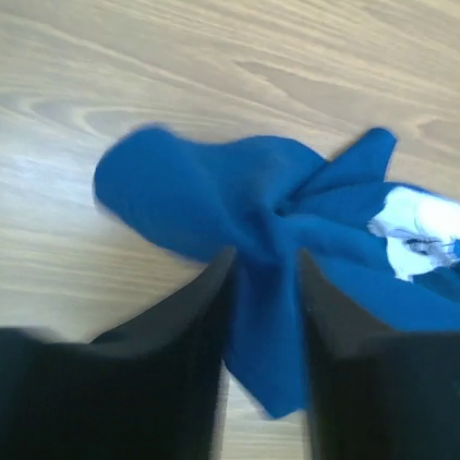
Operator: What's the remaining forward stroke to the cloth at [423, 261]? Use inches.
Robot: About 4.8 in, forward only.
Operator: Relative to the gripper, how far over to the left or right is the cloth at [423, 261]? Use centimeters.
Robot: I'd say 13.1 cm to the right.
